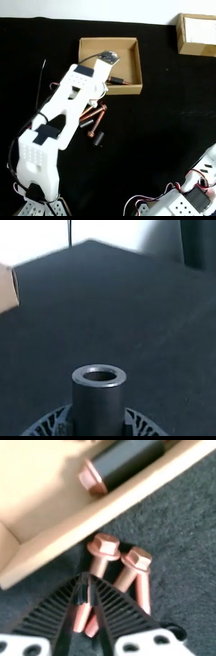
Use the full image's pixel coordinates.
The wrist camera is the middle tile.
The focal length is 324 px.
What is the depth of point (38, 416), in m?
0.270
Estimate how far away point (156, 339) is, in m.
0.350
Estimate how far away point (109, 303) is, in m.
0.411
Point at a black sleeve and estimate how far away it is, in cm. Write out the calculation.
Position in the image: (99, 400)
Edges: (71, 418), (124, 420)
Apparent span = sqrt((124 - 71)**2 + (420 - 418)**2) = 53 px
Physical span ~ 2.0 cm
Depth = focal length * physical span / apparent span = 324 * 2.0 / 53 = 12.2 cm
